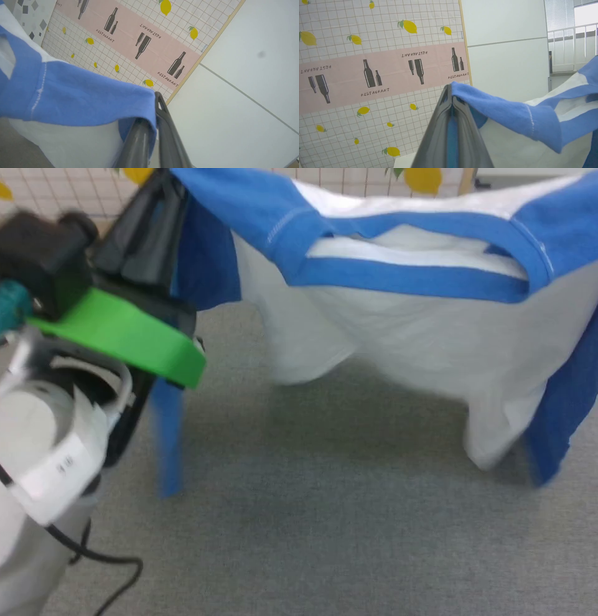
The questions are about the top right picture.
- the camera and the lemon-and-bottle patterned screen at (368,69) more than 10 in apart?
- yes
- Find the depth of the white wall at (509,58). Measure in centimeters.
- I'd say 120.3 cm.
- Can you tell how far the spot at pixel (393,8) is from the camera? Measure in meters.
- Approximately 0.705 m.
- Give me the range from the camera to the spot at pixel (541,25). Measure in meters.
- 1.283 m from the camera.
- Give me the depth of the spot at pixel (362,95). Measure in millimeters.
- Roughly 715 mm from the viewpoint.
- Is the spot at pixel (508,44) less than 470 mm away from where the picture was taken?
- no
